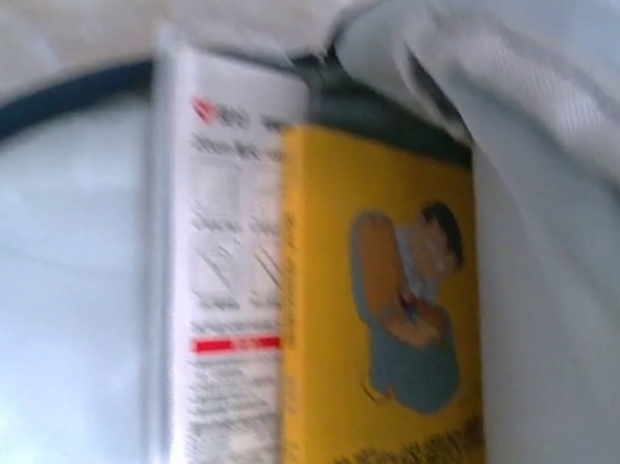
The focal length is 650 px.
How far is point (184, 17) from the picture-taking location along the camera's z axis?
0.34 meters

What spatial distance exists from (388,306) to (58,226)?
0.506ft

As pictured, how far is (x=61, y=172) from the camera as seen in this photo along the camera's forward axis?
0.840 feet

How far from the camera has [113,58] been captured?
0.31 meters

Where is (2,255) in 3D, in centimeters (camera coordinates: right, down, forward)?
(-11.8, 0.9, 23.7)

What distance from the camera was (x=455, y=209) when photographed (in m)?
0.35

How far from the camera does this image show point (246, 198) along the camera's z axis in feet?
0.94

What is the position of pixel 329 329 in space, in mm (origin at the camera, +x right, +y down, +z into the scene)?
(8, 43, 284)

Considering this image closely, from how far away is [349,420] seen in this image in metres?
0.28

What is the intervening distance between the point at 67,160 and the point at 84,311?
63 millimetres

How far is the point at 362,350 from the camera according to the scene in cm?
29.4

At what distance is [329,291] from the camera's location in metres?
0.29

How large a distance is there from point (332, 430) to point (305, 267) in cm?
7.1

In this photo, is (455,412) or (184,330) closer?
(184,330)

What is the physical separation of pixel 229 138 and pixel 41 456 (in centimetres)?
15.3
